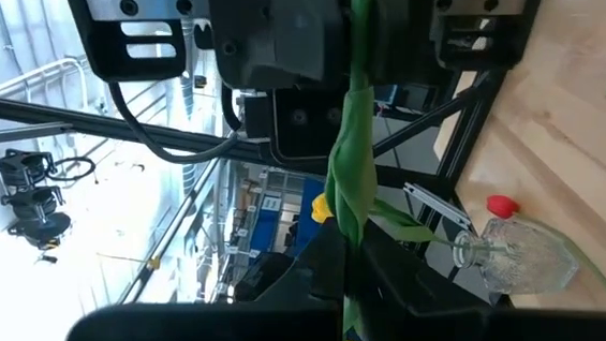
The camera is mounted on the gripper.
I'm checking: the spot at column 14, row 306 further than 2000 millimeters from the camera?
yes
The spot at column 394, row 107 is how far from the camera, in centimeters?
approx. 279.9 centimeters
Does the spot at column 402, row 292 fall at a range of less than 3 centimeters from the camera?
no
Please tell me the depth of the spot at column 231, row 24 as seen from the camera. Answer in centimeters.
approx. 11.2 centimeters
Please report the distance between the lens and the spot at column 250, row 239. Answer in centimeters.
approx. 386.2 centimeters
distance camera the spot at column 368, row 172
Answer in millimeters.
approx. 91 millimeters
